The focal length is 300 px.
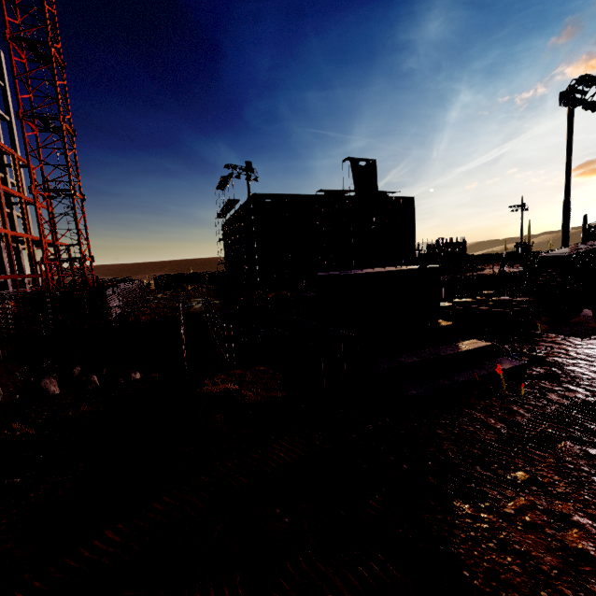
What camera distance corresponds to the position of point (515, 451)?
5085 millimetres

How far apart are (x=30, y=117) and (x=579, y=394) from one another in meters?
32.6

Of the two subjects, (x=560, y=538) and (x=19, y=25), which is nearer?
(x=560, y=538)

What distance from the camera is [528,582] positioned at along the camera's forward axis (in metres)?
3.12

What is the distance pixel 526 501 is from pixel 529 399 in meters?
3.51

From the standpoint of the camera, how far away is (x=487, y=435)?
18.4 ft

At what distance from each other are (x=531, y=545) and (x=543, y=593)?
57 centimetres

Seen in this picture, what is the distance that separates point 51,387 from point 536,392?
69.1 ft

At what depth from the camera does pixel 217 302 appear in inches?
1170

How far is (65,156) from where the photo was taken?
21.9 m

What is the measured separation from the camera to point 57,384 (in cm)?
1671

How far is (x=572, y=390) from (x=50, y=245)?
5322 centimetres

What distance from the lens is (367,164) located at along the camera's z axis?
38347 millimetres

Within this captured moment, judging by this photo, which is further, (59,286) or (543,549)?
(59,286)

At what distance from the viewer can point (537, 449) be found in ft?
16.7

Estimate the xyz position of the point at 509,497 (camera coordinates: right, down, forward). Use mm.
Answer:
(2962, 2785, 4187)

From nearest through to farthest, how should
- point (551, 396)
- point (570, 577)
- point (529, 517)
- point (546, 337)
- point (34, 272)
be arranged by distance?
1. point (570, 577)
2. point (529, 517)
3. point (551, 396)
4. point (546, 337)
5. point (34, 272)

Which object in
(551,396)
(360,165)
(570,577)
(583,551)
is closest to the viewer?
(570,577)

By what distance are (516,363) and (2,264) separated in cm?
4573

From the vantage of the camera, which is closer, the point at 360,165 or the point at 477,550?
the point at 477,550

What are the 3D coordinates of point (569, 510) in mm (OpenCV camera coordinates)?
(3569, 2788, 3933)

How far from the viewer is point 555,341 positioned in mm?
10703

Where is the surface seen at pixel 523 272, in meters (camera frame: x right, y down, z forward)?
(35.15, -4.07, 46.55)
